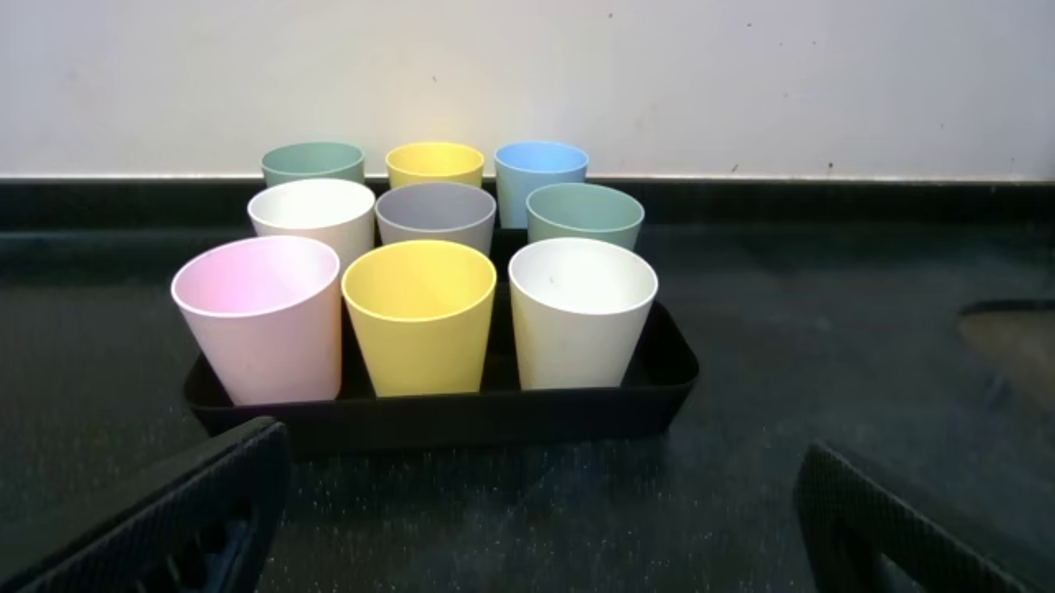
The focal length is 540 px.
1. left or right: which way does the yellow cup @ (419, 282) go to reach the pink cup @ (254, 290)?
left
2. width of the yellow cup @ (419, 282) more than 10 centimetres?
no
